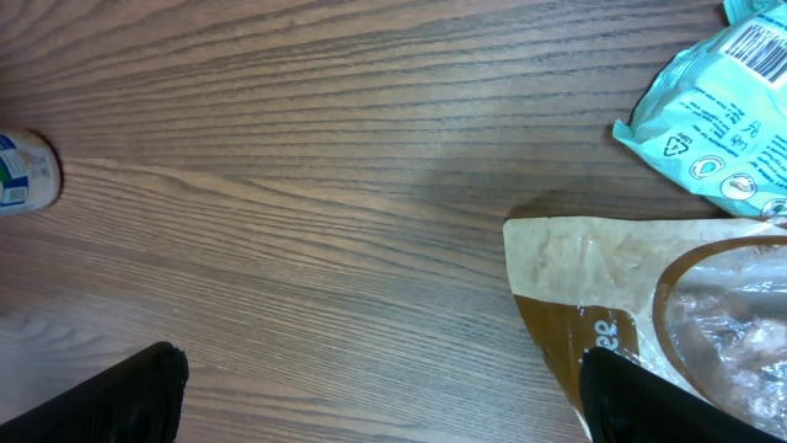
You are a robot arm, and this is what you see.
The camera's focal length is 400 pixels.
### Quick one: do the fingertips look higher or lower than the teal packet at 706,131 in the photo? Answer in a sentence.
The fingertips are lower in the photo.

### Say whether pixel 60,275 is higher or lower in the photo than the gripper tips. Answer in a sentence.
In the photo, pixel 60,275 appears higher than the gripper tips.

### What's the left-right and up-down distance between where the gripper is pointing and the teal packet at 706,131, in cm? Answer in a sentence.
To aim the arm at the teal packet at 706,131, jog it 14.2 centimeters right and 3.4 centimeters up.

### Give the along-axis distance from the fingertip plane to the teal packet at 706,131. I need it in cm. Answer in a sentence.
The approach depth from the fingertips to the teal packet at 706,131 is about 10.7 centimeters.

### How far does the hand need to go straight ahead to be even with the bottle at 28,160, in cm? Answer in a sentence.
The approach-axis offset between the TCP and the bottle at 28,160 is 23.5 centimeters.

